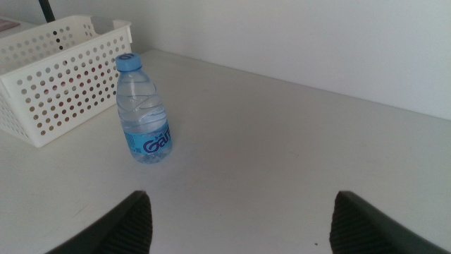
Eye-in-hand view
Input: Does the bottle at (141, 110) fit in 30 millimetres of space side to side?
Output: No
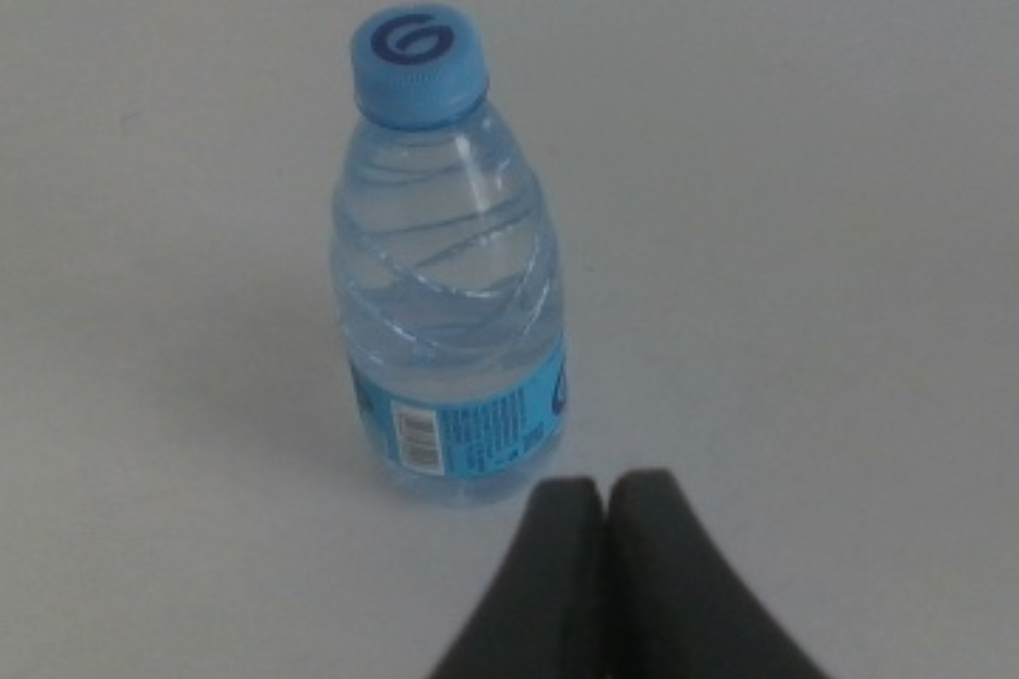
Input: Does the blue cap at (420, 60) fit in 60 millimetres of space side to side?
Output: Yes
